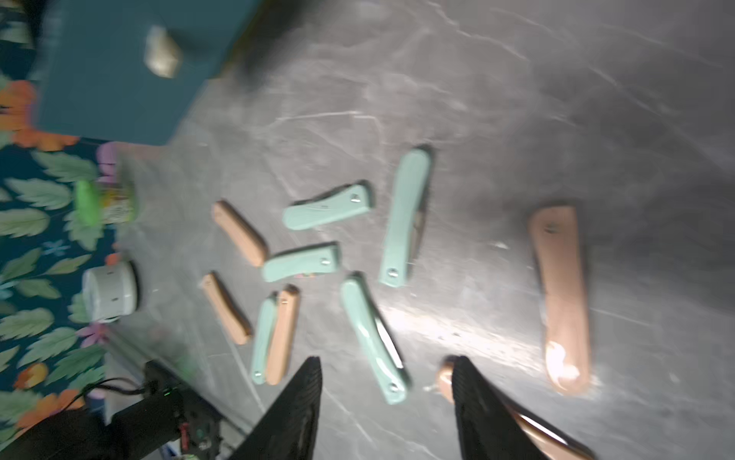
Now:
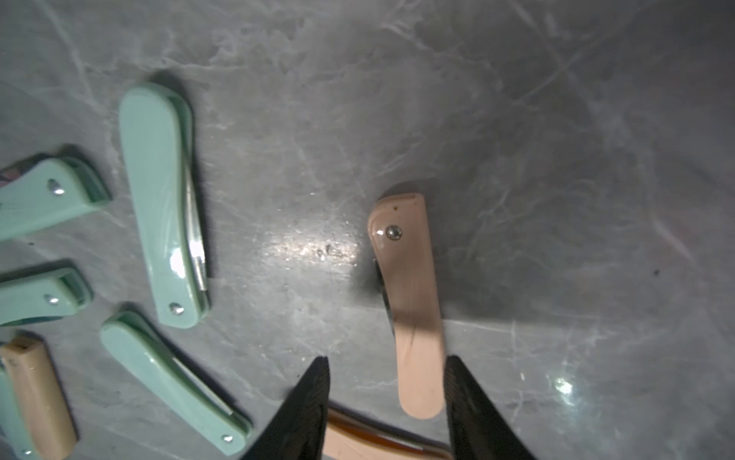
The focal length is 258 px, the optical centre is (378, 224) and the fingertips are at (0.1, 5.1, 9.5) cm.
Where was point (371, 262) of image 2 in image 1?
[530, 251]
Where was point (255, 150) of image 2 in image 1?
[461, 181]
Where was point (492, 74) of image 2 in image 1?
[622, 136]
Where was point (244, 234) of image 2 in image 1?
[443, 231]
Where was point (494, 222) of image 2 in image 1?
[631, 228]
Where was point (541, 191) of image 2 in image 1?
[668, 206]
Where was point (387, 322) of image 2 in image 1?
[537, 304]
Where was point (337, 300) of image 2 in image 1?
[498, 282]
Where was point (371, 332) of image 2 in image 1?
[522, 311]
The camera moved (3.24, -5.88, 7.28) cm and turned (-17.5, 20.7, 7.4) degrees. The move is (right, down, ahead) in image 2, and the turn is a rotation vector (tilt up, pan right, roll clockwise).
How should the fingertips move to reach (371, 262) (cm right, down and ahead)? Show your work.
Match in image 1: (530, 251)
Lens distortion: small
With the camera's turn undone = (530, 251) rotated by (17.5, -20.7, -7.4) degrees = (421, 160)
Shift in y = 160 - 262 = -102 px
Pixels from centre = 160 - 224 = -64 px
Depth = (focal length × move down - pixels from centre × move ahead) / shift = (258 × (-5.88) - (-64) × 7.28) / (-102) = (-1517.04 - (-465.92)) / (-102) = -1051.12 / (-102) = 10.3 cm
Right of the camera = (x - centre x) × depth / focal length = (371 - 378) × 10.3 / 258 = -0.3 cm
Down from the camera = (y - centre y) × depth / focal length = (262 - 224) × 10.3 / 258 = 1.5 cm
Offset = (right, down, depth) - fingertips = (-0.3, 1.5, 10.3) - (0.1, 5.1, 9.5) = (-0.4, -3.6, 0.8) cm
Between the fingers? no
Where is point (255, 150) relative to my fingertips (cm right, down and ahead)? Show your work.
Match in image 1: (461, 181)
Lens distortion: small
With the camera's turn undone = (461, 181) rotated by (17.5, -20.7, -7.4) degrees = (356, 91)
Shift in x = 356 - 255 = 101 px
Pixels from centre = 356 - 378 = -22 px
Depth = (focal length × move right - pixels from centre × move ahead) / shift = (258 × 3.24 - (-22) × 7.28) / 101 = (835.92 - (-160.16)) / 101 = 996.08 / 101 = 9.9 cm
Right of the camera ≈ -4.7 cm
Down from the camera ≈ -2.6 cm
Offset = (right, down, depth) - fingertips = (-4.7, -2.6, 9.9) - (0.1, 5.1, 9.5) = (-4.8, -7.7, 0.4) cm
Between the fingers? no
